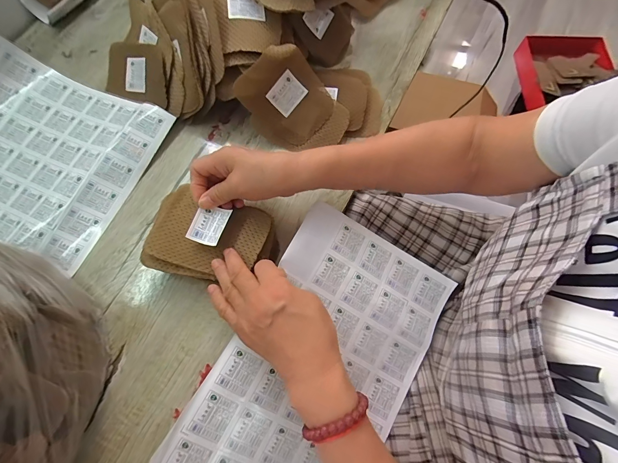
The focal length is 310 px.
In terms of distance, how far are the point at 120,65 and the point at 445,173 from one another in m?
0.485

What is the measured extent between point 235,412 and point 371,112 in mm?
417

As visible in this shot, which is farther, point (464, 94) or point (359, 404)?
point (464, 94)

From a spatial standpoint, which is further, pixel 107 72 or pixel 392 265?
pixel 107 72

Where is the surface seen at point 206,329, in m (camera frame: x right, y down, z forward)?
(-0.119, 0.114, 0.363)

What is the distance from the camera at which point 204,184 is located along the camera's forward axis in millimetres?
352

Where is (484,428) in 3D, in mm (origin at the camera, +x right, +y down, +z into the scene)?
(123, 138, 220)

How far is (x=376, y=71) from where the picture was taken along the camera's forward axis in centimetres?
49.4

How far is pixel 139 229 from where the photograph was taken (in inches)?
16.05

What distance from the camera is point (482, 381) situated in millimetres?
225

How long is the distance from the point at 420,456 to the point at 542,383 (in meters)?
0.218

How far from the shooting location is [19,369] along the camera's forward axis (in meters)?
0.240

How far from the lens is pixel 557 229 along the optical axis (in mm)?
233

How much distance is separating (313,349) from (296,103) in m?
0.324

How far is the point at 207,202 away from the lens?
34.7 cm

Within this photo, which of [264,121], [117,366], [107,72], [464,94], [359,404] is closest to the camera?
[359,404]

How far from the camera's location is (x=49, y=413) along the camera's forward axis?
26.4 cm

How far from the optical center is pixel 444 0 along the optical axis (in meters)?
0.550

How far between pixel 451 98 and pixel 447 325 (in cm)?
105.8

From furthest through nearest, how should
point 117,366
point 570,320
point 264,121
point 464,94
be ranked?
point 464,94
point 264,121
point 117,366
point 570,320

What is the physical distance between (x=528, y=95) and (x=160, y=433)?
125.5cm

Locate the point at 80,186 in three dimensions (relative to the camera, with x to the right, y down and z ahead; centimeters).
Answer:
(-29.6, -5.9, 40.6)

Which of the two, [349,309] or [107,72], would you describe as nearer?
[349,309]
